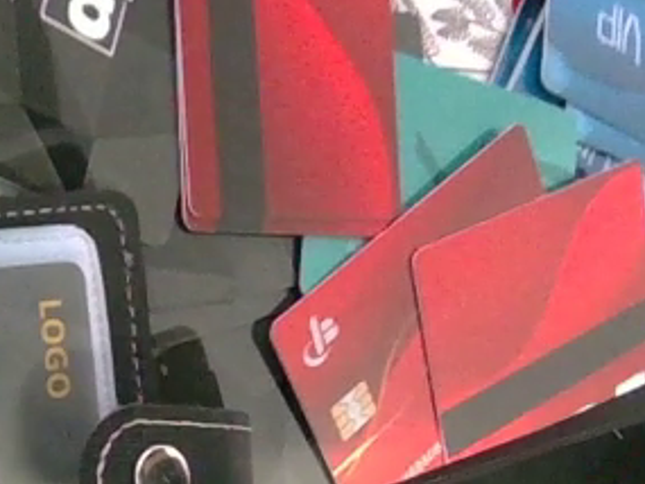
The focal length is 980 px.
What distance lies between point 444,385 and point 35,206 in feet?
0.35

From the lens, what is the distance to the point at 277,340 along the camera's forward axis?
0.614 feet

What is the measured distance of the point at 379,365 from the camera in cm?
20.6

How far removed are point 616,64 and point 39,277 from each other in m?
0.18

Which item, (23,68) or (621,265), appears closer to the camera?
(23,68)

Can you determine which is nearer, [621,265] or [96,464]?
[96,464]

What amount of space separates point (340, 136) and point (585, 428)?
3.23 inches

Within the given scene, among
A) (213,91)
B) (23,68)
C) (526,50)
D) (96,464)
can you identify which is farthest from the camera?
(526,50)

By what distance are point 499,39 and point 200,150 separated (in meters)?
0.10

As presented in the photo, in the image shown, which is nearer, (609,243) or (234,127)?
(234,127)

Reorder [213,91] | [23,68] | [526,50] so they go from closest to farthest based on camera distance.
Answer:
[23,68] < [213,91] < [526,50]

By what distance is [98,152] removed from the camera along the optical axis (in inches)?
6.42

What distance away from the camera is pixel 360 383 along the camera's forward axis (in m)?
0.20

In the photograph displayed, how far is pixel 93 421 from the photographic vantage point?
0.15m

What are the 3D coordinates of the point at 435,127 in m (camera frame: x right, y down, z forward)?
(0.023, -0.024, 0.224)

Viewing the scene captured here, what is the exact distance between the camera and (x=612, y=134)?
0.27 m

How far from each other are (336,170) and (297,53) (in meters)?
0.02

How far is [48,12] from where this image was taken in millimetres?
158

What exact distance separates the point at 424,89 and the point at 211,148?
6.1 cm

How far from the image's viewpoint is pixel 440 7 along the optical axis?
0.24 m

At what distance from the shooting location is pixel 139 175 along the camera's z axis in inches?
6.64

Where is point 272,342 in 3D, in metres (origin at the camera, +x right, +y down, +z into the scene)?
(-0.010, 0.019, 0.187)

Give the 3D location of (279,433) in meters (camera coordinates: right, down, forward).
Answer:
(-0.009, 0.037, 0.190)
